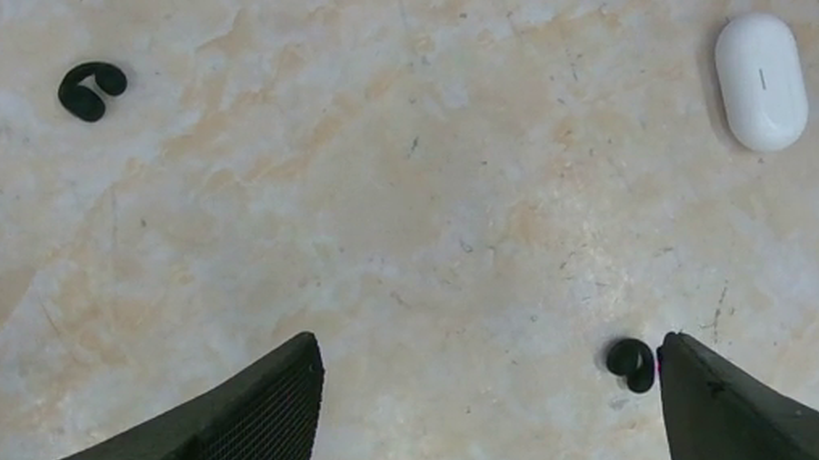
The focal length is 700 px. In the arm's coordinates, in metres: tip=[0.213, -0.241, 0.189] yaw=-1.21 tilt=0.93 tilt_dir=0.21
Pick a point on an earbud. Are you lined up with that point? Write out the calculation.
Earbud: at (84, 104)
Where the gripper would land, going straight down: (414, 321)
Offset right in the picture: about -0.137 m
Offset up in the picture: about 0.090 m
Picture right, in the arm's axes = (cos(yaw), sin(yaw)) = (cos(-1.21), sin(-1.21)) = (0.353, -0.936)
Picture up, in the arm's axes = (-sin(yaw), cos(yaw)) = (0.936, 0.353)
Move = offset right * picture right + offset up * picture up = -0.137 * (0.353, -0.936) + 0.090 * (0.936, 0.353) = (0.036, 0.160) m
New position = tip + move = (0.213, -0.241) + (0.036, 0.160) = (0.249, -0.081) m
Distance to move = sqrt(0.036^2 + 0.160^2) = 0.164 m
Lined up (within 0.02 m)? 0.164 >= 0.02, so no
